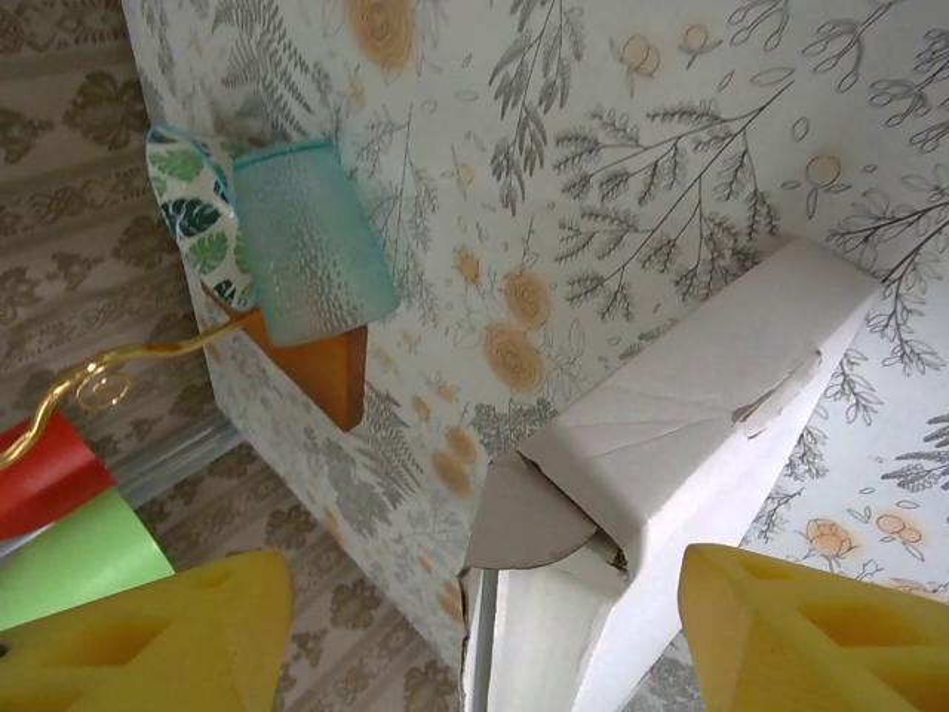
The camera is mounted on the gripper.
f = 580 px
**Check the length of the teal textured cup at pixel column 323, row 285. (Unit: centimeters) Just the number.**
10

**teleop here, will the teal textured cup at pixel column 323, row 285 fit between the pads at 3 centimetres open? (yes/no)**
No.

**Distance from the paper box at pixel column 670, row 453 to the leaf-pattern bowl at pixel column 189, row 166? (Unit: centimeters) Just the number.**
39

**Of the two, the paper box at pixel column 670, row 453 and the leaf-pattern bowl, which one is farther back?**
leaf-pattern bowl

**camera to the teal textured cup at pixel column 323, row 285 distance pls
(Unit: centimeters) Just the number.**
30

